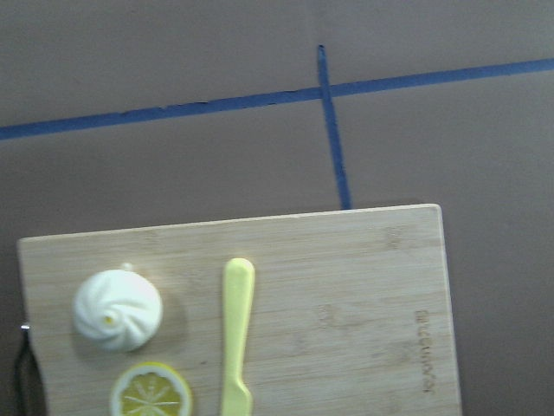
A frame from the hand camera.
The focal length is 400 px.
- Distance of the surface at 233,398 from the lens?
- roughly 0.307 meters
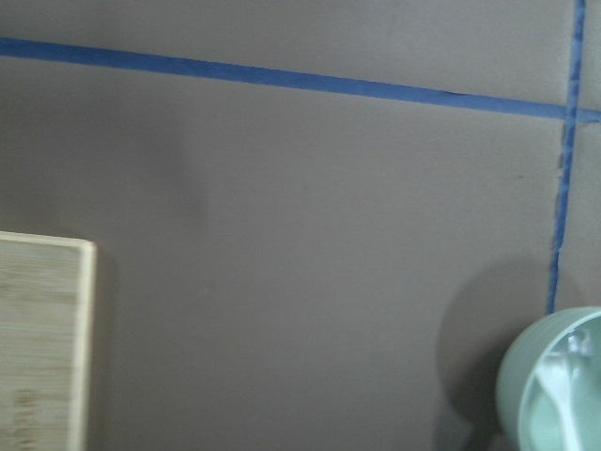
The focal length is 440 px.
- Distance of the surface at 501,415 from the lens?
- roughly 0.301 meters
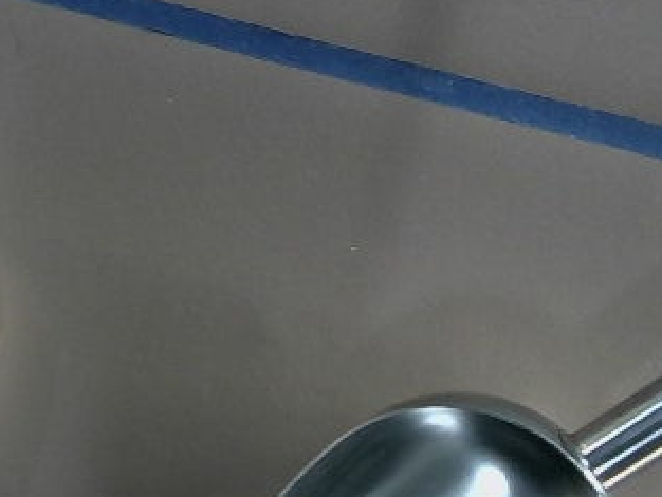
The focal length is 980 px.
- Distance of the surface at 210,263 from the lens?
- roughly 0.320 meters
